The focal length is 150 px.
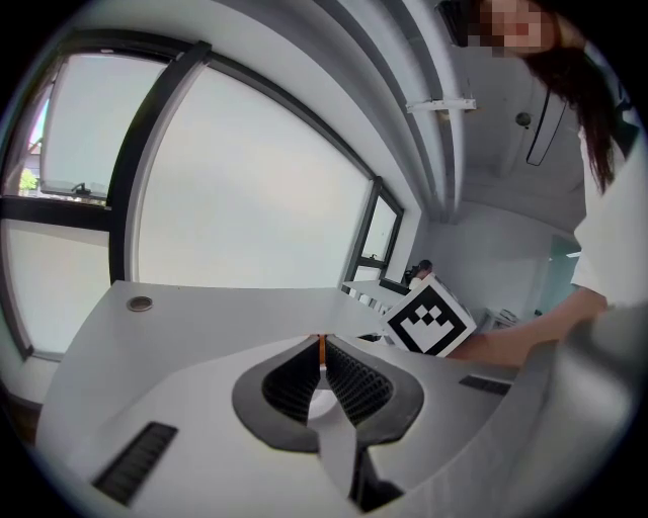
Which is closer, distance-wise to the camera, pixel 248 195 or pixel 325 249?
pixel 248 195

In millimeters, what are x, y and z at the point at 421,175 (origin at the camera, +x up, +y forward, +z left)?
(930, 1396, -1091)

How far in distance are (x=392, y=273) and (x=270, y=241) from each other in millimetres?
1802

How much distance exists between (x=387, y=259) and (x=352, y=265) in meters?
0.896

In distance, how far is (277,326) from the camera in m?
0.368

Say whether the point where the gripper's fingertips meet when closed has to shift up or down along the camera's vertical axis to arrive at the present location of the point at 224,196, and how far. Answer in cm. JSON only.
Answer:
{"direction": "up", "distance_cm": 37.0}

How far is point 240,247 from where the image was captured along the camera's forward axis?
2.640 feet

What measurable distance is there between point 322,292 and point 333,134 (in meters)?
1.071

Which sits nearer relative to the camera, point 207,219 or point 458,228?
point 207,219

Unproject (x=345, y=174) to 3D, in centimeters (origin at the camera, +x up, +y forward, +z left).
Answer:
(72.2, 119.3, -19.2)

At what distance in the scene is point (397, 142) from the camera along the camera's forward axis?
3.258ft

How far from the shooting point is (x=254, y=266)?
0.899 m

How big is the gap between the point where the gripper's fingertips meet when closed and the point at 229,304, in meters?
0.395

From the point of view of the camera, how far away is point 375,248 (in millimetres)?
1879

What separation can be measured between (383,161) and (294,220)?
88.8 centimetres

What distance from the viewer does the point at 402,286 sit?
121.6 centimetres

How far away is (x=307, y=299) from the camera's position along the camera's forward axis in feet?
1.915

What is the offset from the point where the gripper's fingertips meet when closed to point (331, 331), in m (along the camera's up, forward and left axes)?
(-0.154, 0.304, -0.016)

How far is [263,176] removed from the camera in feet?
2.520

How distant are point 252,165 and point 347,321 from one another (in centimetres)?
88.1

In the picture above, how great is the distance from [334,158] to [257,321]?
120.7 cm

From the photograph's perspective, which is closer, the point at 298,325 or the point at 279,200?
the point at 298,325

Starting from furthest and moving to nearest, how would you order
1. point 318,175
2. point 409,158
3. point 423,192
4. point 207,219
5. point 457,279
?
point 457,279, point 423,192, point 409,158, point 318,175, point 207,219

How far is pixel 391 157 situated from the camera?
997 millimetres

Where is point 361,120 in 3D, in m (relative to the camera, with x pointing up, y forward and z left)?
(0.839, 0.722, -0.235)

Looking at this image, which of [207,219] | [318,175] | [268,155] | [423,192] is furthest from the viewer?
[423,192]

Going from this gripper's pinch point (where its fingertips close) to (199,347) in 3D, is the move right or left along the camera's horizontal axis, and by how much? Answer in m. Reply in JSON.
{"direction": "left", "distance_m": 0.233}
